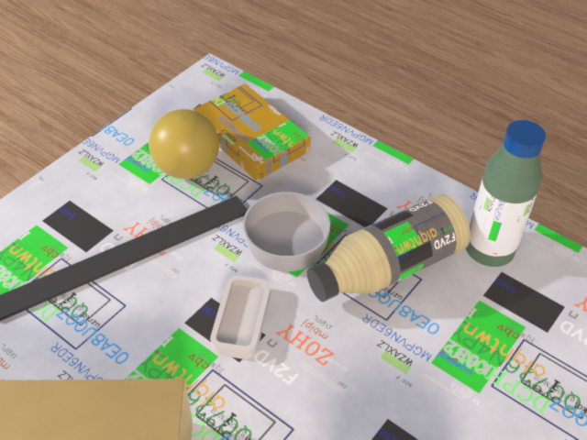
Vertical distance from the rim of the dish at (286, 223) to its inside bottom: 2.1cm
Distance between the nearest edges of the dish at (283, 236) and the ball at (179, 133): 6.4cm
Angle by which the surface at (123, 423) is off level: 0°
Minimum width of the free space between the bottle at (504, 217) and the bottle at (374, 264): 0.8cm
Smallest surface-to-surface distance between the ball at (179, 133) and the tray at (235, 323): 11.9cm
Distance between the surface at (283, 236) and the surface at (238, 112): 16.0cm
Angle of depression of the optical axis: 49°
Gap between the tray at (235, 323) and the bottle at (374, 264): 3.2cm
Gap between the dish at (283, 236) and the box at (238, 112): 4.3cm
